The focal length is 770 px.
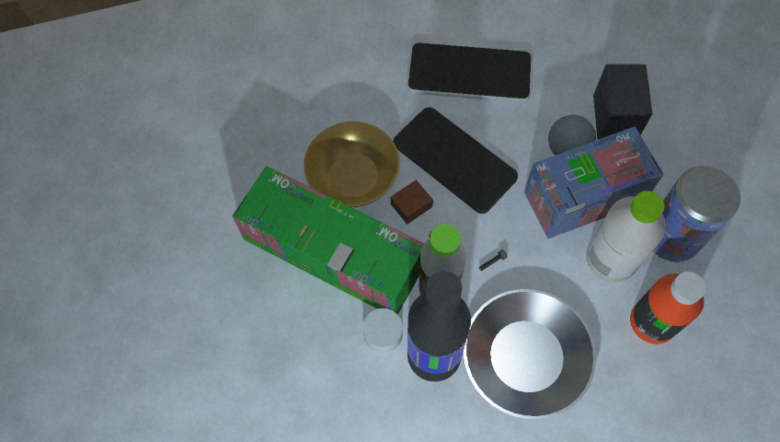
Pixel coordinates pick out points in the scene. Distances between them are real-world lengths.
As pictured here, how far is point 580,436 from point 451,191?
0.316m

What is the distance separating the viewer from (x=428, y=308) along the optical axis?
67.4 cm

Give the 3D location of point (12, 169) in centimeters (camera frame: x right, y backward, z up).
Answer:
(-47.0, -96.2, 6.4)

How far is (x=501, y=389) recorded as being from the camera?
0.833 m

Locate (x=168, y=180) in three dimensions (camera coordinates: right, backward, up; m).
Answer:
(-0.273, -0.952, 0.049)

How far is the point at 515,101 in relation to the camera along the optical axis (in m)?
0.986

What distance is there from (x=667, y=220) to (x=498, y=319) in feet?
0.697

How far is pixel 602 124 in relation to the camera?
0.942 metres

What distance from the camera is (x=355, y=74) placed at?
3.316 ft

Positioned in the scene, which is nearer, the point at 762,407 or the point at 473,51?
the point at 762,407

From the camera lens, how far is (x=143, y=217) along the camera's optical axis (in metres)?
0.933

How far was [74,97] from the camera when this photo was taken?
1003 millimetres

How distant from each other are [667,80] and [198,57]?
615mm

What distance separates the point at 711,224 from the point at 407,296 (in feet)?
1.094

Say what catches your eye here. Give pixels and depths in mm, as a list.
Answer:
- box [590,180]: 858 mm

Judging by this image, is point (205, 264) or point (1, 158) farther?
point (1, 158)

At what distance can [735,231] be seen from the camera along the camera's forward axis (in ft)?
2.994
